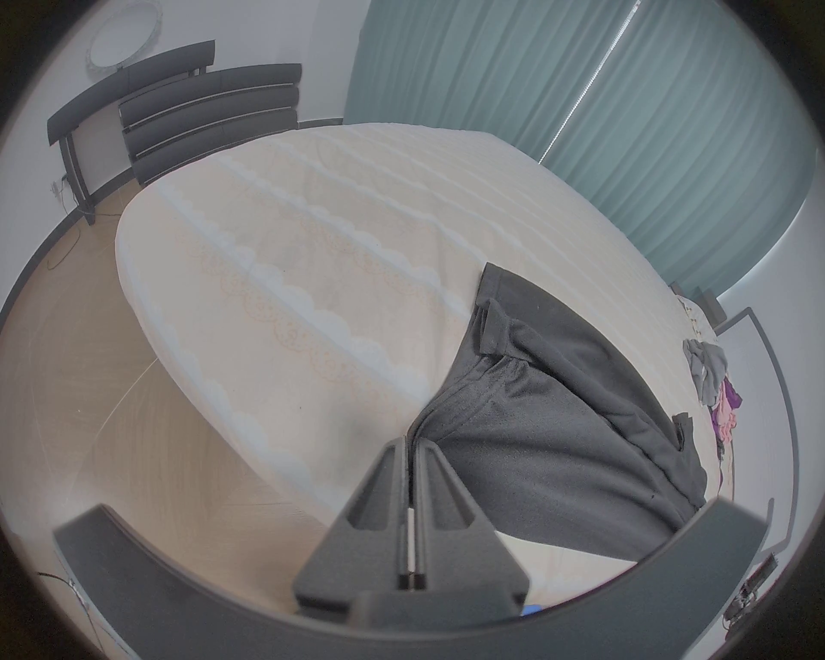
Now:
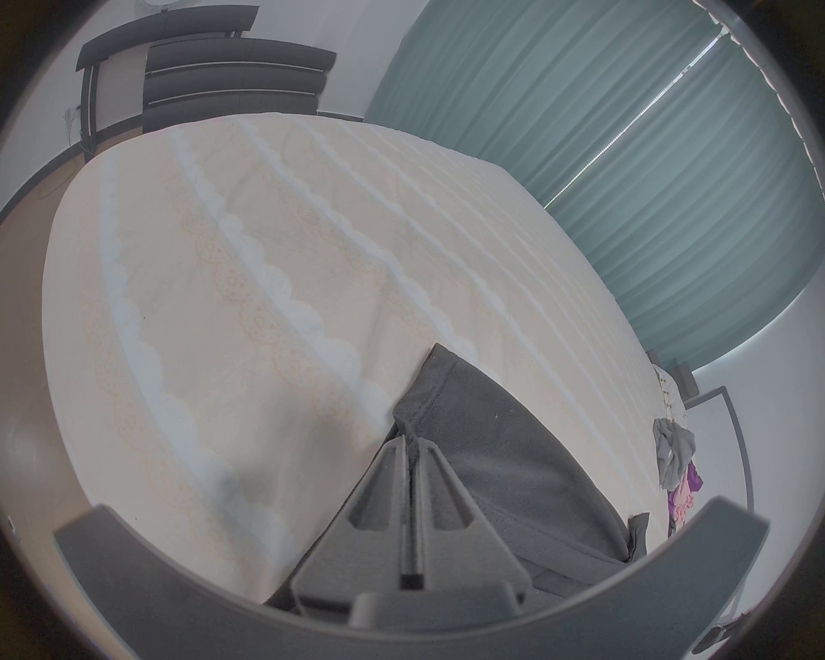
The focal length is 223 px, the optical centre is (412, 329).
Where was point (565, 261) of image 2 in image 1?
[567, 207]
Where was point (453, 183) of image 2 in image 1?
[454, 158]
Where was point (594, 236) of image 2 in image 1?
[593, 180]
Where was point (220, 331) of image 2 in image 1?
[345, 271]
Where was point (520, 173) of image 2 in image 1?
[507, 135]
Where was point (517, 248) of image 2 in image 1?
[521, 201]
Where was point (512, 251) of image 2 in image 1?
[517, 204]
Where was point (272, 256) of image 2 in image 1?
[358, 226]
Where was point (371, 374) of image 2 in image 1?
[446, 285]
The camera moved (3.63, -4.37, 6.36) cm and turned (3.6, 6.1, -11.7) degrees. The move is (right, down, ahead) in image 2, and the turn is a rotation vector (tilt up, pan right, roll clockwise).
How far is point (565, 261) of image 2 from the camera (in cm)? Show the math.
In image 1: (567, 207)
Lens distortion: too large to triangulate
Depth ≈ 52.3 cm
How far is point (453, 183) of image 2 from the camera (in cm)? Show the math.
In image 1: (454, 158)
Lens distortion: too large to triangulate
Depth ≈ 35.3 cm
